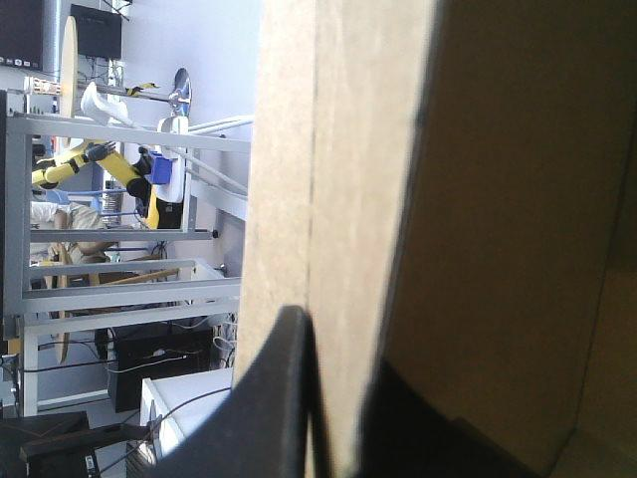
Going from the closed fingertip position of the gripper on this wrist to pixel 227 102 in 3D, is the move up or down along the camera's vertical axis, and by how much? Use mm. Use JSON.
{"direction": "up", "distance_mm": 610}

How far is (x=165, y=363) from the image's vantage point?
8.295 ft

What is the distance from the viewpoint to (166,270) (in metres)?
2.548

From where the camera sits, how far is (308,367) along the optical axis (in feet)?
0.301

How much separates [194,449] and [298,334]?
3.7 cm

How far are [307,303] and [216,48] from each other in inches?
107.61

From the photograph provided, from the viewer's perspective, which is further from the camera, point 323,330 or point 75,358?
point 75,358

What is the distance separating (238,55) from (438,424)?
254.2 centimetres

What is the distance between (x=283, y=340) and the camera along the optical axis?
0.320 ft

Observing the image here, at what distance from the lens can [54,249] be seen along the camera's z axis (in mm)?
2475

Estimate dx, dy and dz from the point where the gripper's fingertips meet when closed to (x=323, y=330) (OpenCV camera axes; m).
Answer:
(0.000, -0.010, -0.028)

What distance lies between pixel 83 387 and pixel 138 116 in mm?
1792

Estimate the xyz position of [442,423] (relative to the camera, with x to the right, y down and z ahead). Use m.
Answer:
(0.018, 0.029, 0.070)

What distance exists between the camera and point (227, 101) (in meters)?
2.530

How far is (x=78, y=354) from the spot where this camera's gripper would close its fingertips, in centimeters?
291.1

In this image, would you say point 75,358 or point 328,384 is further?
point 75,358

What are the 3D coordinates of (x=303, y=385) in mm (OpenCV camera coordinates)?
(-2, 29, 84)

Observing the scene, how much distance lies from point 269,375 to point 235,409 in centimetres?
1.1

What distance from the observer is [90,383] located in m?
2.604

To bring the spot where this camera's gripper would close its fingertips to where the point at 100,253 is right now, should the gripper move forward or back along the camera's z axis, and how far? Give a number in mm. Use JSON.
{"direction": "forward", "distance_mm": 2540}

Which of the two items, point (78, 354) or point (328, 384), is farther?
point (78, 354)

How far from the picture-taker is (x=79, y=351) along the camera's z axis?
2661mm

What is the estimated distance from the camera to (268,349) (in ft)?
0.310

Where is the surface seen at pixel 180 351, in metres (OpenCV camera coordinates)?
(-0.690, 0.706, 2.555)

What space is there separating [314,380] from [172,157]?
2.057 meters
